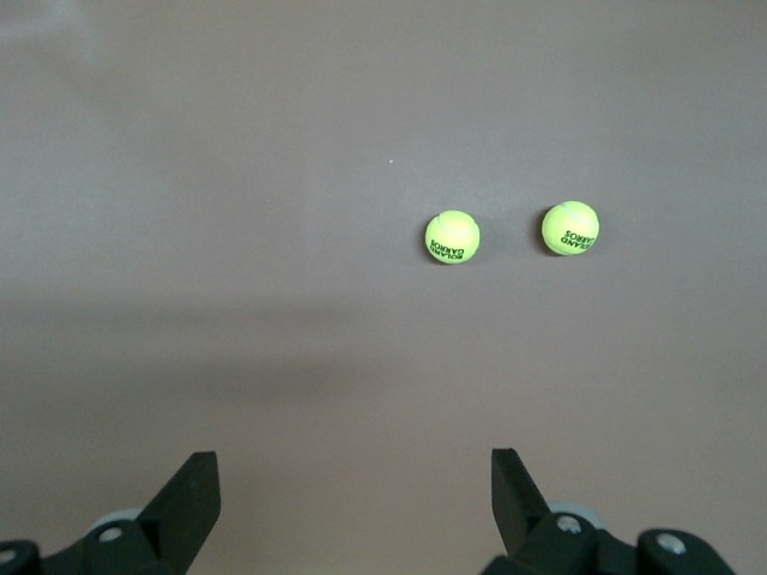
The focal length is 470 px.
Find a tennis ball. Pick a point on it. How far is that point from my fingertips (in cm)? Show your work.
Where the fingertips would meet: pixel (355, 458), depth: about 16.4 cm
Tennis ball: pixel (453, 230), depth: about 56.7 cm
Forward = object depth - fingertip depth = 56.7 - 16.4 = 40.3 cm
Right of the fingertips: about 9.3 cm
Down from the fingertips: about -13.2 cm
Total distance = sqrt(forward^2 + right^2 + down^2) = sqrt(40.3^2 + 9.3^2 + (-13.2)^2) = 43.4 cm
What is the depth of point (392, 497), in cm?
65.1
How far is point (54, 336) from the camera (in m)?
0.623
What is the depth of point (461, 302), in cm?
63.2
